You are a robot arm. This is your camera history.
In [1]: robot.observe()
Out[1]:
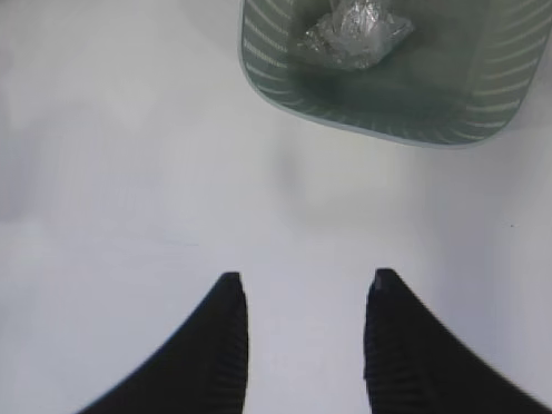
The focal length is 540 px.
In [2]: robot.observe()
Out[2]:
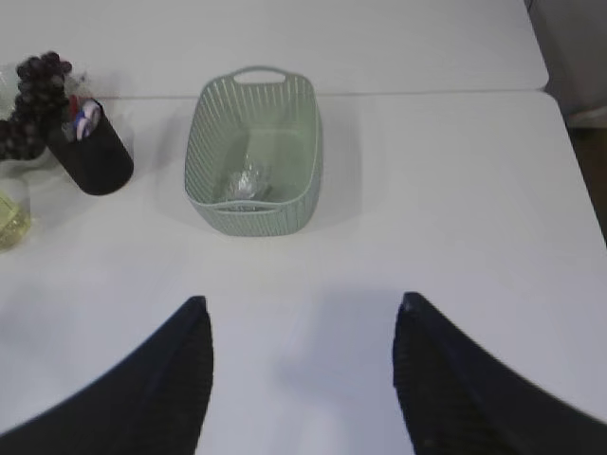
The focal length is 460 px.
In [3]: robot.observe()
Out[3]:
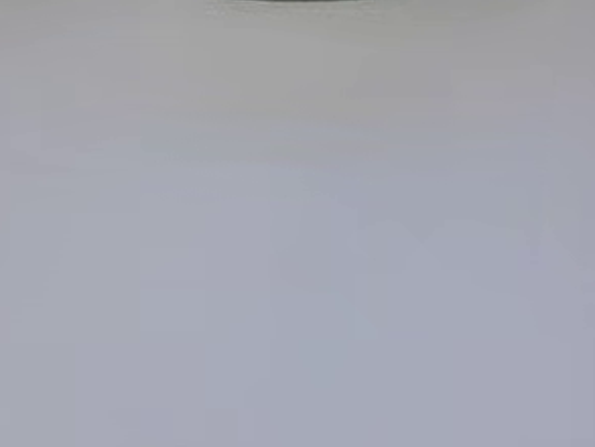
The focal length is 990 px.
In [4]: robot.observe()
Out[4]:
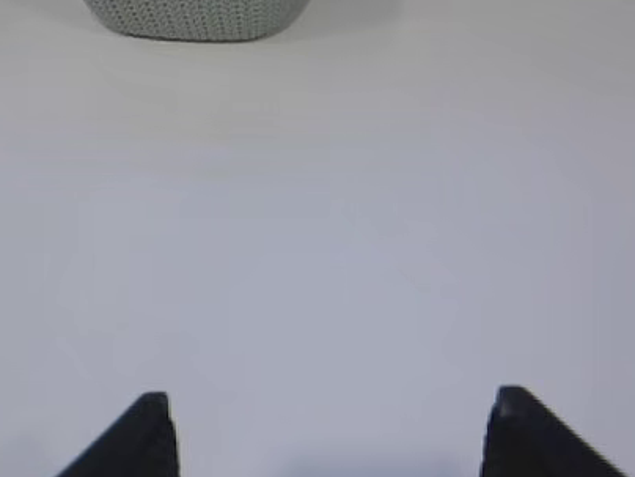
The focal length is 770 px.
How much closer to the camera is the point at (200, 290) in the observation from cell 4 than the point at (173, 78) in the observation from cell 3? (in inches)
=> 4.5 inches
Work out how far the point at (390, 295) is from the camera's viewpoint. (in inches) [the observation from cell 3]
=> 15.8 inches
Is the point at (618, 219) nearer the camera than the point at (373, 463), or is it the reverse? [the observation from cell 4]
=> the point at (373, 463)
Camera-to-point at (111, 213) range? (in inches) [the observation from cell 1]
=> 15.3 inches
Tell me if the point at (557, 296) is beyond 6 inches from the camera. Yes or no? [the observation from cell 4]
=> yes
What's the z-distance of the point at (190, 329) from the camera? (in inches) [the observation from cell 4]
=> 14.4 inches
